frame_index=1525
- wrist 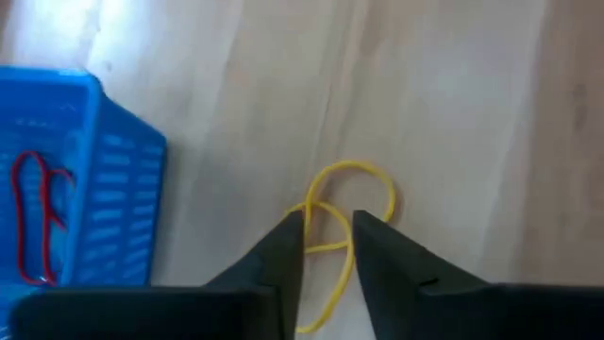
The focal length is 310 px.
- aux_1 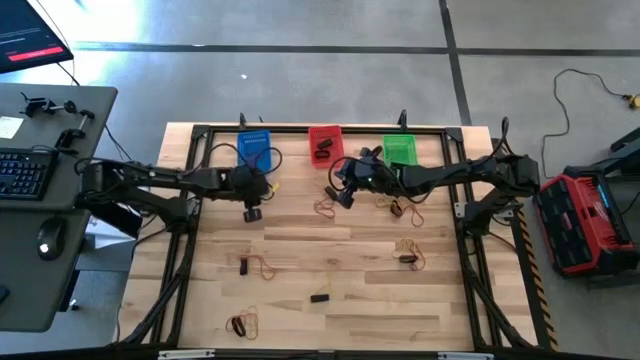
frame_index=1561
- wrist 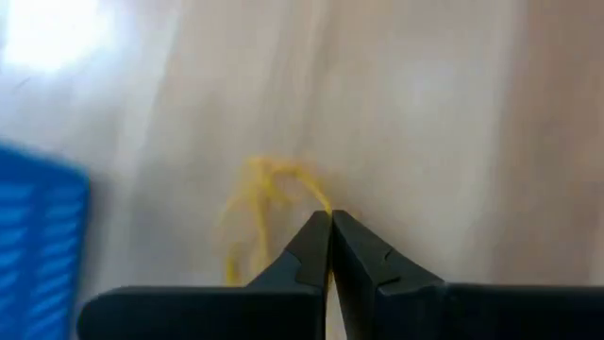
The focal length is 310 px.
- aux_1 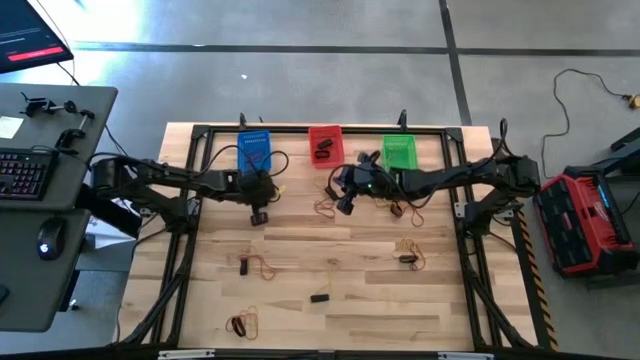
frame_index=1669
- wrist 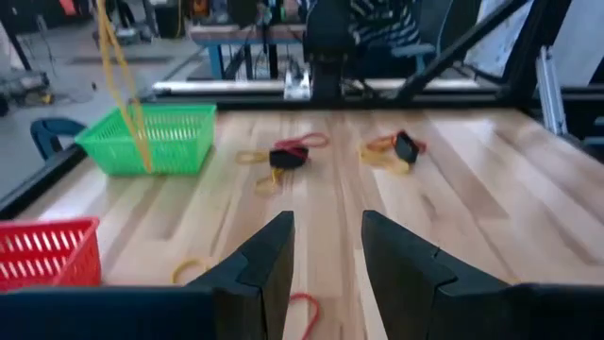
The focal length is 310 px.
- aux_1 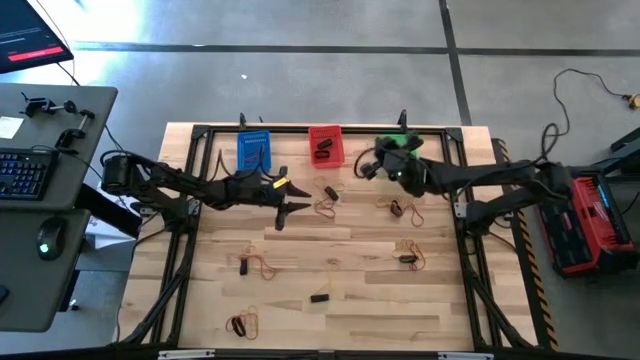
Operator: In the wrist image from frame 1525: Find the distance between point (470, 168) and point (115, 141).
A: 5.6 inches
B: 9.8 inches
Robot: A
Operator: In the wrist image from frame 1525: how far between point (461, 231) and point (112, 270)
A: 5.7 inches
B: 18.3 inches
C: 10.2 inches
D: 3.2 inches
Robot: A
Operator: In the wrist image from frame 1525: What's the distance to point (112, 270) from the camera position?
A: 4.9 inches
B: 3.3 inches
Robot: A
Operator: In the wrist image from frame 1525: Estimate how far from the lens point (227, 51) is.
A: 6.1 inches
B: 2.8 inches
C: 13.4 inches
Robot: A
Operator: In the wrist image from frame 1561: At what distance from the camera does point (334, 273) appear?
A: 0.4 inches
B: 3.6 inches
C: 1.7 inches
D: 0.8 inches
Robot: B
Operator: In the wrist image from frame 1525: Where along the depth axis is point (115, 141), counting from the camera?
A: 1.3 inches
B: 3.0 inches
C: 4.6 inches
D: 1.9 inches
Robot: C
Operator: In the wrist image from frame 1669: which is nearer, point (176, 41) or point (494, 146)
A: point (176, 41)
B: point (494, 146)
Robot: B
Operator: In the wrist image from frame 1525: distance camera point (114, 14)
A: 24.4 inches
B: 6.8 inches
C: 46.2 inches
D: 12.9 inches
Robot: B
